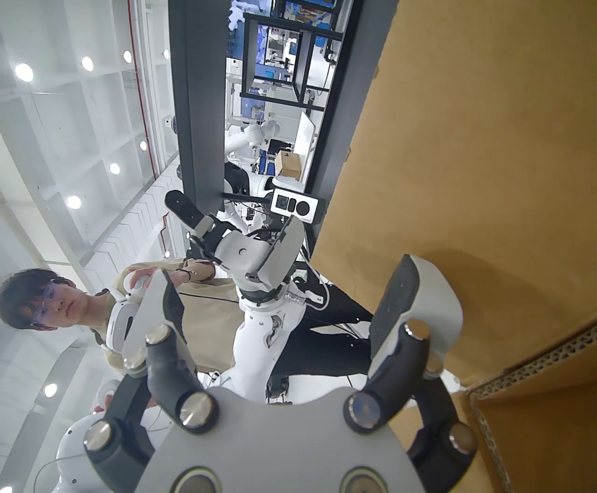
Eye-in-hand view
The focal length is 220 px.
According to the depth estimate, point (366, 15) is 439 mm from the camera.
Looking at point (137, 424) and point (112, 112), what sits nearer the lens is point (137, 424).
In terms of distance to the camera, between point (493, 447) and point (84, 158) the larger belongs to point (84, 158).
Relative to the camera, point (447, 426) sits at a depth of 64 mm.
